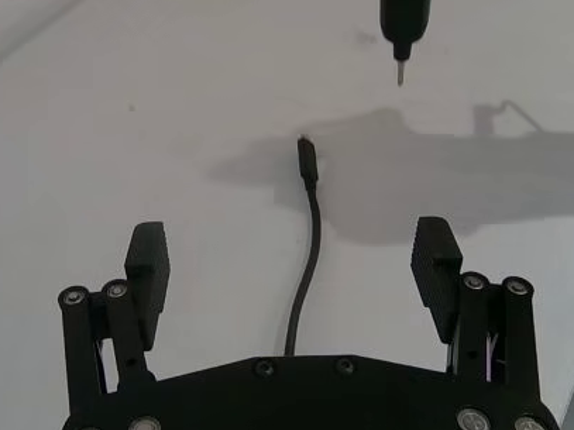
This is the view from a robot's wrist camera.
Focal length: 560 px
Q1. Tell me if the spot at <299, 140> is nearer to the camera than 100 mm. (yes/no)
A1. No.

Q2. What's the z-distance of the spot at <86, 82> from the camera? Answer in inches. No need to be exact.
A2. Approx. 18 in.

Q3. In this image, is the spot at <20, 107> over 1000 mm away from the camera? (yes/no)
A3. No.

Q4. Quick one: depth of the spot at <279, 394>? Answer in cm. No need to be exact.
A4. Approx. 11 cm.

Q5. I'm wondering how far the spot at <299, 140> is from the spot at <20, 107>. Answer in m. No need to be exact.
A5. Approx. 0.25 m.

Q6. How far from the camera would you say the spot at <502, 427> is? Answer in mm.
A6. Approx. 101 mm.

